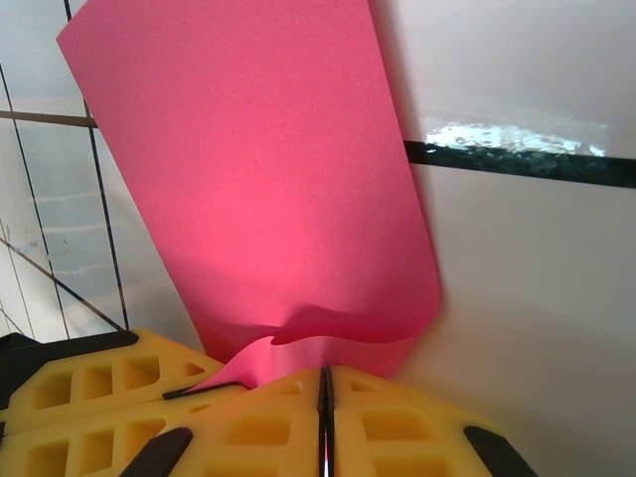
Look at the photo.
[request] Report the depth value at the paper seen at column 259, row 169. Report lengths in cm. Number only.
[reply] 9.6
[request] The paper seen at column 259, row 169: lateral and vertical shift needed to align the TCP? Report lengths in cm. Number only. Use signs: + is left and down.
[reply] (1.6, -4.5)
